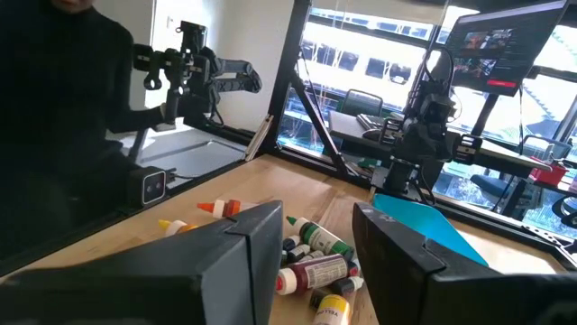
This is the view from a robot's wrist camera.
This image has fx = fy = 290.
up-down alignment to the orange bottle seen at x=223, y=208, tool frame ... down: 16.2 centimetres
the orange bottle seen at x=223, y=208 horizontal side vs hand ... left
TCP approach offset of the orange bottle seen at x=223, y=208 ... 29.0 centimetres
